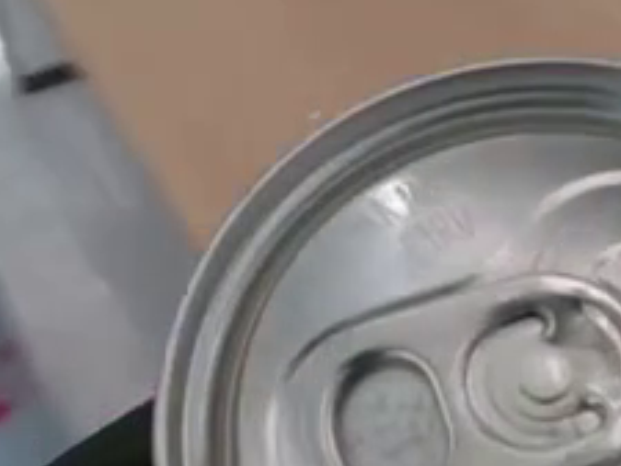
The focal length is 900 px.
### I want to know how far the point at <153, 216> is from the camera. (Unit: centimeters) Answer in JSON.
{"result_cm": 44.9}

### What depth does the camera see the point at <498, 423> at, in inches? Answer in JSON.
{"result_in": 2.7}

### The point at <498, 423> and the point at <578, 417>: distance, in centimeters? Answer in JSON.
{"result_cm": 0.6}

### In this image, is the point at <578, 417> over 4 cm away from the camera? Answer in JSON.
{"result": true}

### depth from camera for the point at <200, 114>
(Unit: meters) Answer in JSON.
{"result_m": 0.294}

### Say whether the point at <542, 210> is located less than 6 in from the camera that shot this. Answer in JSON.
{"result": true}

